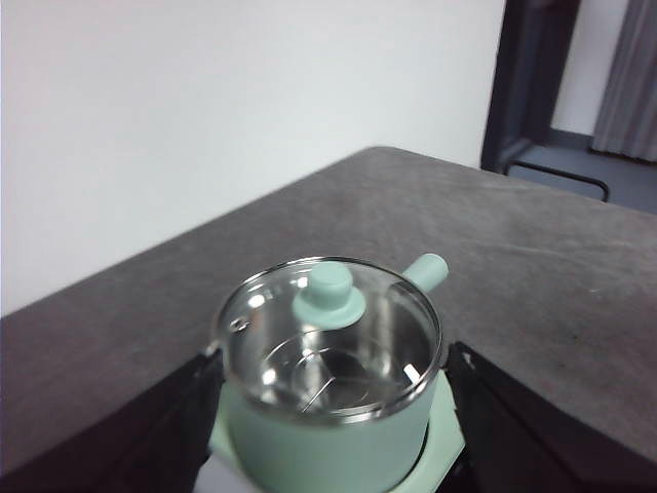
how far do I still have to push forward to be even with the mint-green cylindrical steamer pot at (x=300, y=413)
Measure in cm. Roughly is fine. Answer in JSON.
Answer:
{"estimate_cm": 11}
Robot, how far are your fingertips from the lid? Measure in cm. Roughly is fine. Answer in JSON.
Answer:
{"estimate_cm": 19}
How far is the mint-green cylindrical steamer pot from the tool's pointing line, up or down, in the wrist camera image? Measure in cm. Roughly is fine. Answer in JSON. Count down as positive.
Answer:
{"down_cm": 11}
